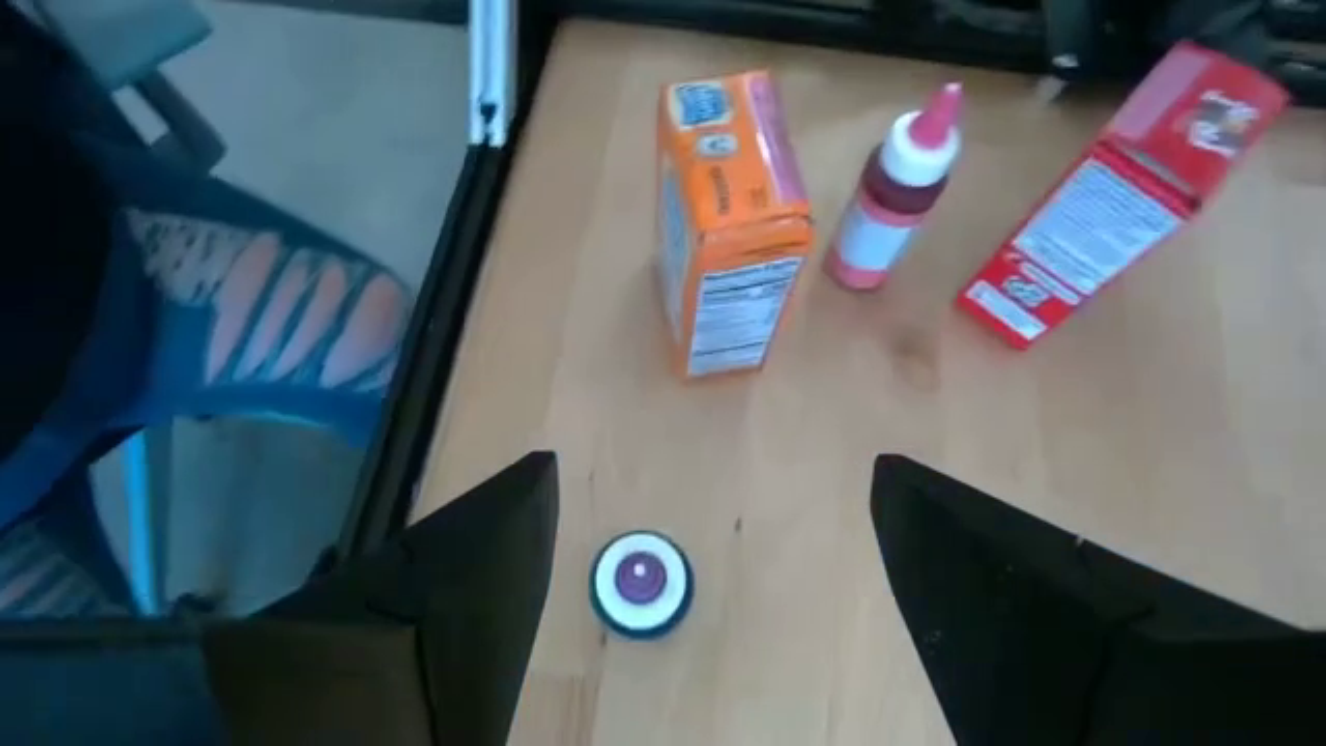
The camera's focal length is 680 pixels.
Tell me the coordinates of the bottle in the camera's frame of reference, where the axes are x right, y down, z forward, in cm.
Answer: (9.9, -7.9, 27.1)
